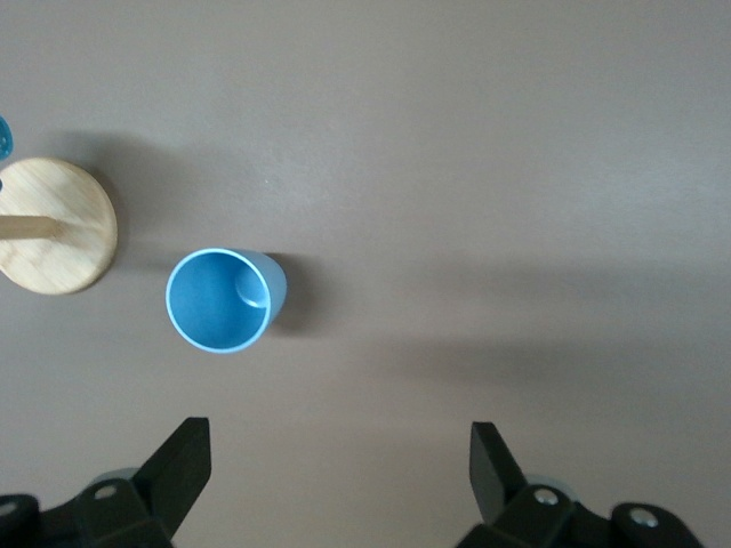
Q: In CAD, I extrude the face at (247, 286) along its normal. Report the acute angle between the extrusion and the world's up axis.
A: 5 deg.
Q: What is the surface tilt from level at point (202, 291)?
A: 85 deg.
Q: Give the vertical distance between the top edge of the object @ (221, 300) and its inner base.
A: 102 mm.
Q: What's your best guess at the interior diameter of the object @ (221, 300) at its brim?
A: 73 mm.
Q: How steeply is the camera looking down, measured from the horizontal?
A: 82 deg.
